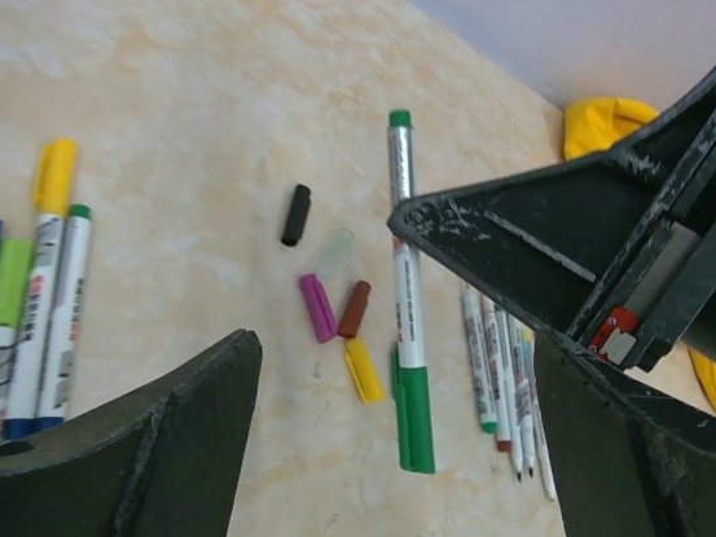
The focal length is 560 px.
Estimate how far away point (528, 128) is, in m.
0.622
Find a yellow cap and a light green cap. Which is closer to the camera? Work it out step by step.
Yellow cap: at (60, 154), depth ≈ 26.6 cm
Light green cap: at (13, 258), depth ≈ 23.5 cm
Comparison: 23.5 < 26.6
Answer: light green cap
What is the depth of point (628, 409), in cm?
9.0
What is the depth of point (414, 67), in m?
0.514
